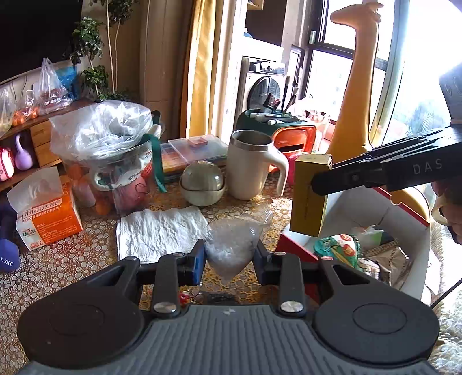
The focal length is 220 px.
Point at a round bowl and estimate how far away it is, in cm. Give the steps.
Location: (202, 184)
Opposite edges: (179, 185), (224, 182)
Apparent size = sqrt((224 - 179)^2 + (185 - 182)^2) = 45 px
Actual size: about 8.8 cm
Distance from the camera = focal length * actual size / apparent size = 220 * 8.8 / 45 = 43.0 cm
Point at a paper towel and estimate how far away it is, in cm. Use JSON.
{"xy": [160, 231], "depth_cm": 36.9}
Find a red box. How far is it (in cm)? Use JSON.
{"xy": [375, 231], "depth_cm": 33.4}
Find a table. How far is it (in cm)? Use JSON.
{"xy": [57, 260], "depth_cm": 27.7}
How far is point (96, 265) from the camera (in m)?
0.290
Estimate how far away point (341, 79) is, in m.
2.205
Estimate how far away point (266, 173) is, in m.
0.443
